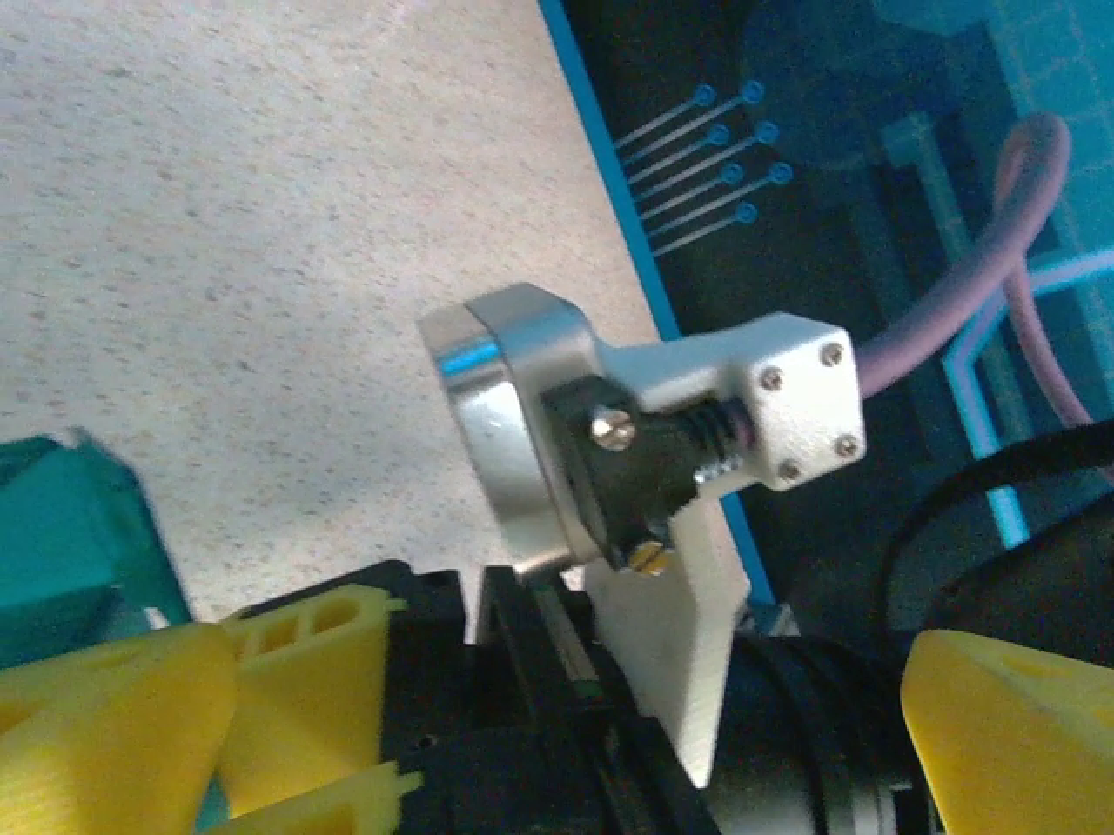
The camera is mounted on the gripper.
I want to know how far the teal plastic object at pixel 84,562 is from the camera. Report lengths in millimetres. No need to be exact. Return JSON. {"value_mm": 101}
